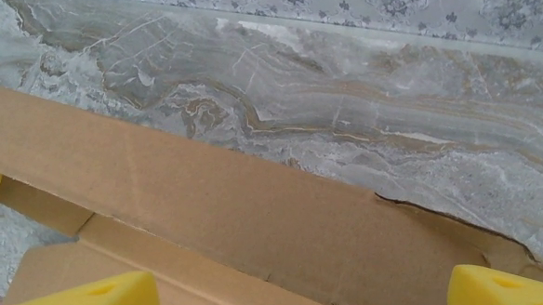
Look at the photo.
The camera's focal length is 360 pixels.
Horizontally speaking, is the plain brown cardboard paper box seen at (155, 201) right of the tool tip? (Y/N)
N
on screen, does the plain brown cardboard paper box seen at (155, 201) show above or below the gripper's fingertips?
above
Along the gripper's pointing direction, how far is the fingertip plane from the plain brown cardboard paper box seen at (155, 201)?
2.2 in
